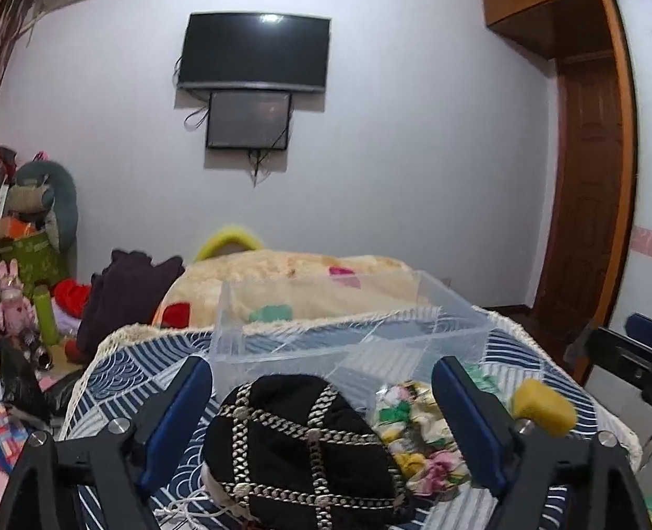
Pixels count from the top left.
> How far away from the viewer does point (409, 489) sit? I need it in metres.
0.17 metres
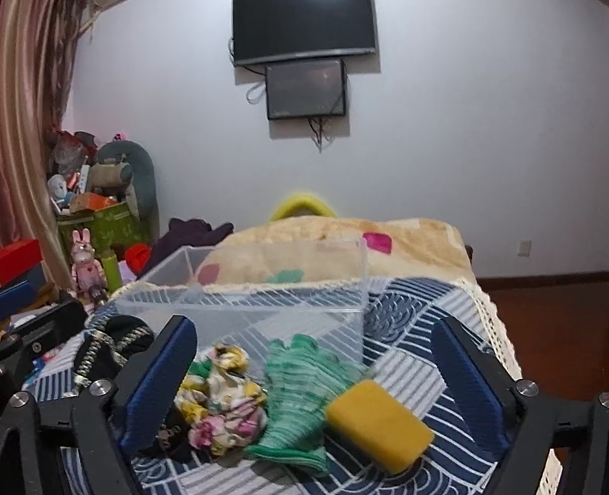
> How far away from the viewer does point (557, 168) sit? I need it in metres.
1.34 metres
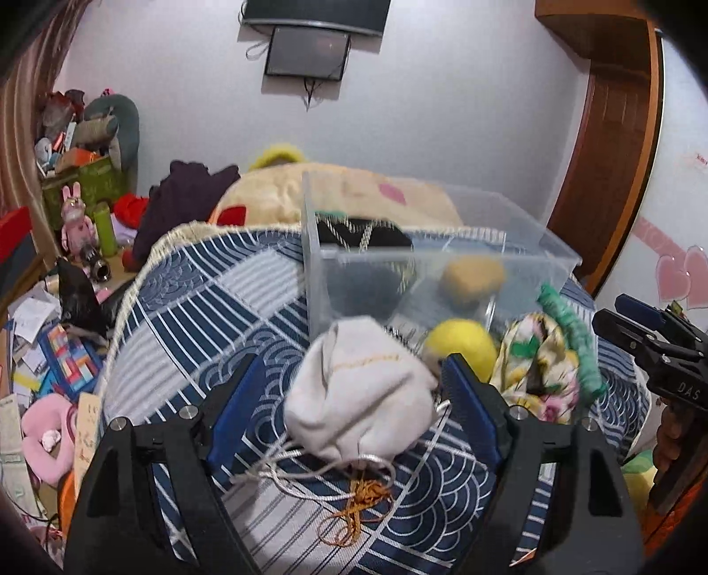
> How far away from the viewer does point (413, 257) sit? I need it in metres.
0.15 metres
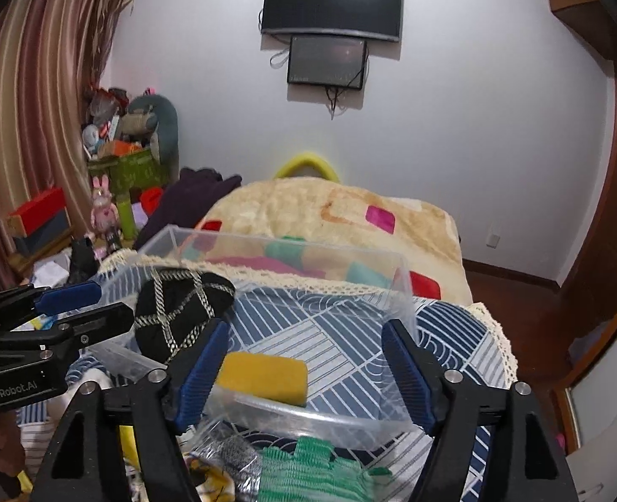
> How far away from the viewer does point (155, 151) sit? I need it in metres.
1.33 metres
